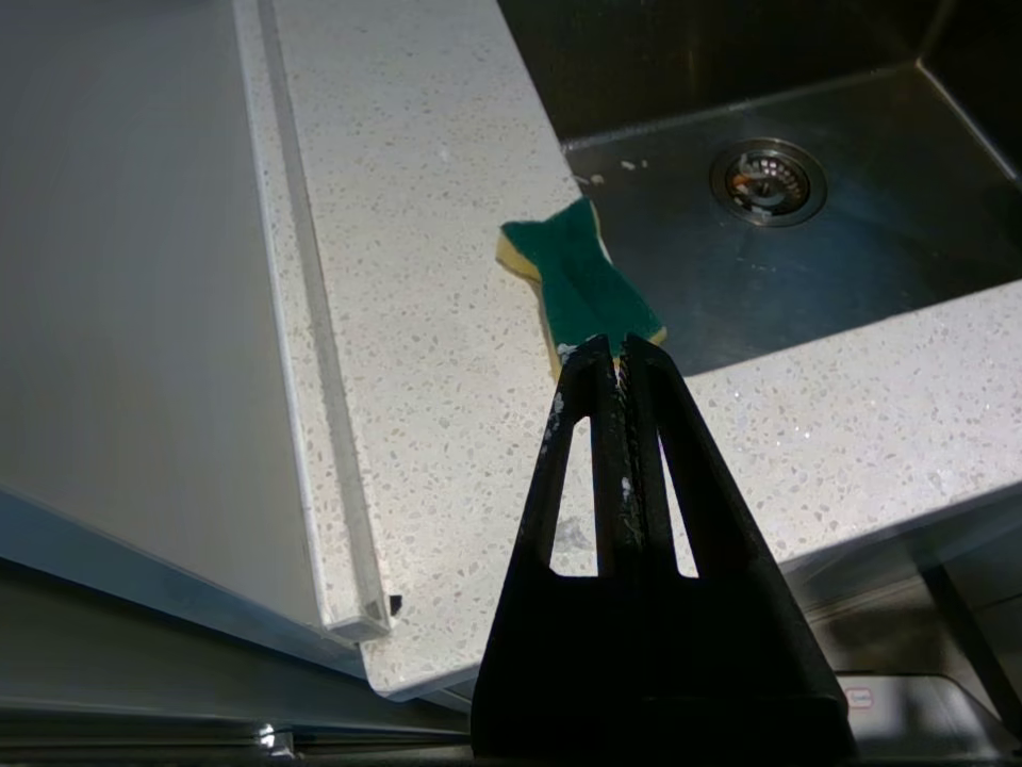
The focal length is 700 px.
**Question:** I'm about to grab the drain seen at (x=765, y=174). How wide is it? Measure in cm.
**Answer:** about 11.2 cm

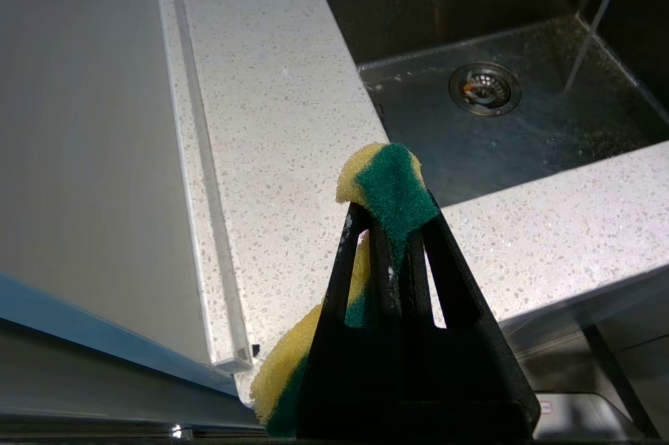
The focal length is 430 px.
**Question:** I'm about to grab the round drain seen at (x=482, y=82). How wide is it? Measure in cm.
**Answer:** about 11.5 cm

